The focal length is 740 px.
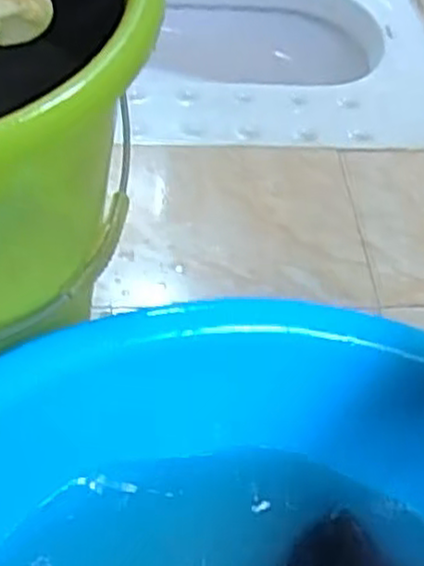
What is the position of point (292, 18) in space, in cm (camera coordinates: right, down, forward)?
(10.3, -34.3, 101.8)

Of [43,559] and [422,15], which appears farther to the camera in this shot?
[422,15]

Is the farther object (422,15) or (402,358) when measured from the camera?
(422,15)

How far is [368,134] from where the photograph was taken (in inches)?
32.22

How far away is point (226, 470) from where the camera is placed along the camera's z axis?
0.47 meters

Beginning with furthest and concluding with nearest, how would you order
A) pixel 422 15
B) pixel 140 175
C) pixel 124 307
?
1. pixel 422 15
2. pixel 140 175
3. pixel 124 307

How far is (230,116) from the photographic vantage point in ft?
2.62

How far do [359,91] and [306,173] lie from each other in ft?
0.50

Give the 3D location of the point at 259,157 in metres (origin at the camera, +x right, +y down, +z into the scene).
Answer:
(0.048, -0.126, 0.779)

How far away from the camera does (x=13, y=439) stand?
1.316 ft

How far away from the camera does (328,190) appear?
0.75 m

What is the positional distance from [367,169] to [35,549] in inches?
20.41

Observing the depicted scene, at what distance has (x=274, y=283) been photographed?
26.21 inches

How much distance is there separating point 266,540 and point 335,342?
13.3 centimetres

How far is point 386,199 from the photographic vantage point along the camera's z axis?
0.76 m

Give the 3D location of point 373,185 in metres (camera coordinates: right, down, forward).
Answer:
(0.161, -0.095, 0.766)

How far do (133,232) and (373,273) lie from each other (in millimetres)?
224

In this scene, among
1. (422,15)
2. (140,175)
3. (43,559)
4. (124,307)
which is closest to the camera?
(43,559)

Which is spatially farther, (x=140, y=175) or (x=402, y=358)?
(x=140, y=175)

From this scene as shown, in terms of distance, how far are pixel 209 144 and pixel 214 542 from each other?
1.457 ft

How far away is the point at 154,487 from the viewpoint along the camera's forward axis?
46.5 centimetres

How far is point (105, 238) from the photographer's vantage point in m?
0.47

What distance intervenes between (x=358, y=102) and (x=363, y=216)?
0.18 m
